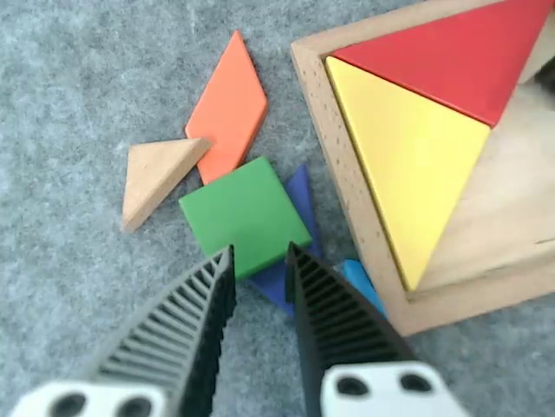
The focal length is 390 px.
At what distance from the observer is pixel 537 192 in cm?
14.8

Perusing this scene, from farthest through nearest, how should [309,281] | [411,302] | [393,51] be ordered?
[393,51]
[411,302]
[309,281]

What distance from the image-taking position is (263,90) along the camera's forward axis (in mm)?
158

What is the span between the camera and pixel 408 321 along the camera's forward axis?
13.6cm

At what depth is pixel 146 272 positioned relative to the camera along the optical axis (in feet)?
0.499

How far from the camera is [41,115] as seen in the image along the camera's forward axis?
16.8 cm

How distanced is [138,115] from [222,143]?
0.041 metres

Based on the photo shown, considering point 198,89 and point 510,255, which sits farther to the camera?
point 198,89

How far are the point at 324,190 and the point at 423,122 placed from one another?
0.148 feet

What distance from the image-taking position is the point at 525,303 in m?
0.142

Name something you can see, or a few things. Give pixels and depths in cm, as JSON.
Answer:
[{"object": "orange parallelogram", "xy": [227, 108], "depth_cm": 15.7}, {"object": "plain wooden small triangle", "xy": [157, 176], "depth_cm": 15.2}, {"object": "large red triangle", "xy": [451, 52], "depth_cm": 15.5}, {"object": "tray", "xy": [338, 148], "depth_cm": 15.0}, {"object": "large yellow triangle", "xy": [412, 166], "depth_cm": 14.6}]

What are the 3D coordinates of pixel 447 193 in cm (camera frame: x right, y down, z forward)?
(6.2, -0.6, 14.4)

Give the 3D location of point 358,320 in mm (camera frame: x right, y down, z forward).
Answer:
(20, 27, 94)

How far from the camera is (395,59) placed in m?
0.156

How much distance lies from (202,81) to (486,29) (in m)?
0.117

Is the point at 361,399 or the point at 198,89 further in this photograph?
the point at 198,89

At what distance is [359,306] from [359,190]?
57 millimetres

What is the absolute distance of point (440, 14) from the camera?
0.525 ft
